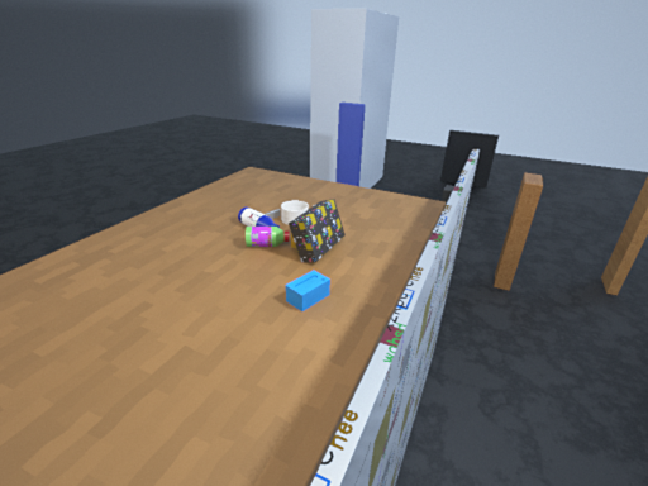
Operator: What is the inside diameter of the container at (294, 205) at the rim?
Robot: 78 mm
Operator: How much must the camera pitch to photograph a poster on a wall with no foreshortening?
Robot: 28°
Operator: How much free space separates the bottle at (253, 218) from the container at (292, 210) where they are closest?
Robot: 56 mm
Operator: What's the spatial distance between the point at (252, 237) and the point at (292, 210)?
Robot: 254 mm
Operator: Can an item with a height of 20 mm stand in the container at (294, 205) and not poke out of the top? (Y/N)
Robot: Y
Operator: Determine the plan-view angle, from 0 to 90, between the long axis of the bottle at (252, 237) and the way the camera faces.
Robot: 85°
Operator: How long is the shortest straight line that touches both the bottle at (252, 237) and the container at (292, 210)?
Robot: 106 mm
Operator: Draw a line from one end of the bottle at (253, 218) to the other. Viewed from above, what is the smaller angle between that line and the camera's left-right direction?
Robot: 42°
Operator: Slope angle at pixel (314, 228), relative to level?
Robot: 69°
